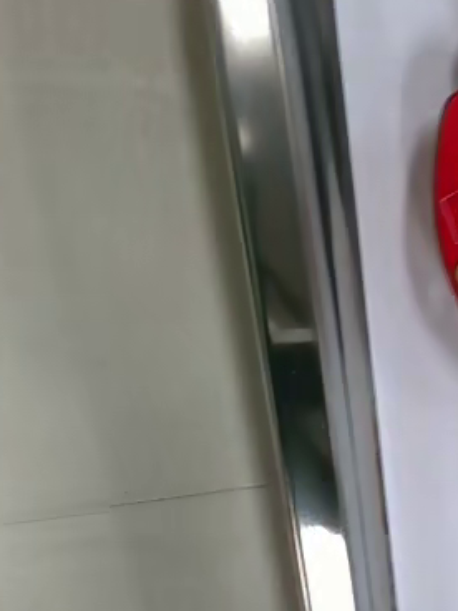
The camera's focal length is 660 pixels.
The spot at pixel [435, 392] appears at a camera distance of 15.3cm.
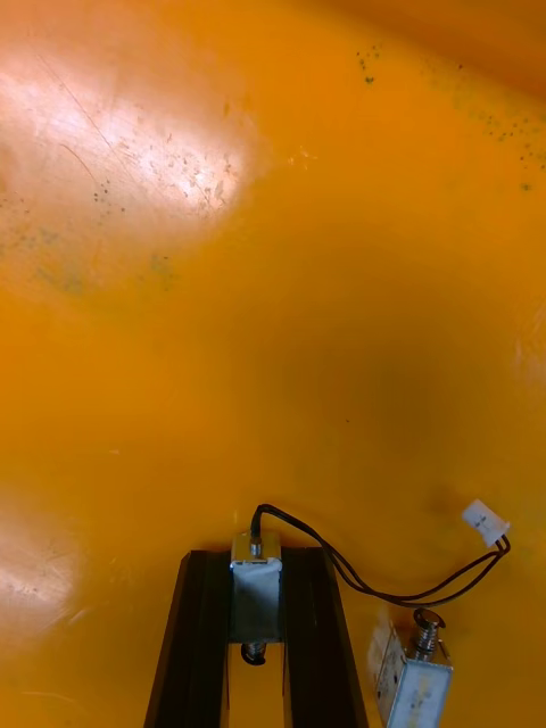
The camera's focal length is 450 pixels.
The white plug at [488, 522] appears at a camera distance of 10.2cm.
